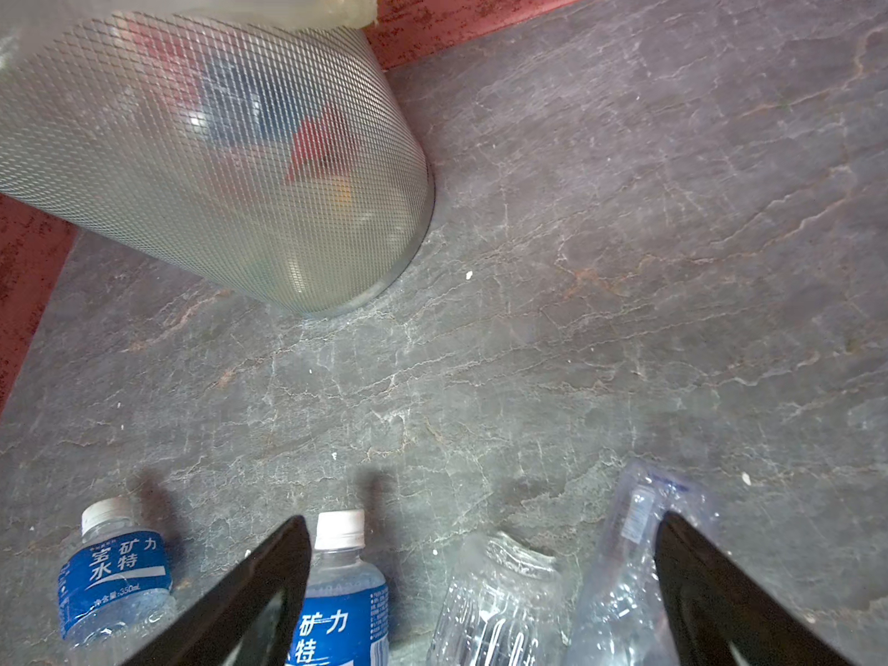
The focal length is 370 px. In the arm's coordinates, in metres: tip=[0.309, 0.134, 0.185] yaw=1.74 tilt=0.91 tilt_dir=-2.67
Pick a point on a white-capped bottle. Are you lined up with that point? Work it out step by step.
White-capped bottle: pixel (115, 602)
Where the gripper would land if it went straight down: (568, 506)
Offset right in the picture ≈ -0.328 m
Offset up in the picture ≈ -0.062 m
Picture right, in the arm's axes = (cos(yaw), sin(yaw)) = (cos(1.74), sin(1.74)) = (-0.168, 0.986)
Picture up, in the arm's axes = (-sin(yaw), cos(yaw)) = (-0.986, -0.168)
Move = offset right × picture right + offset up × picture up = -0.328 × (-0.168, 0.986) + (-0.062) × (-0.986, -0.168) = (0.116, -0.313) m
Goal = tip + move = (0.309, 0.134) + (0.116, -0.313) = (0.425, -0.179) m
Distance to move = √(0.116² + (-0.313)²) = 0.334 m
Lined up (within 0.02 m)? 0.334 ≥ 0.02, so no
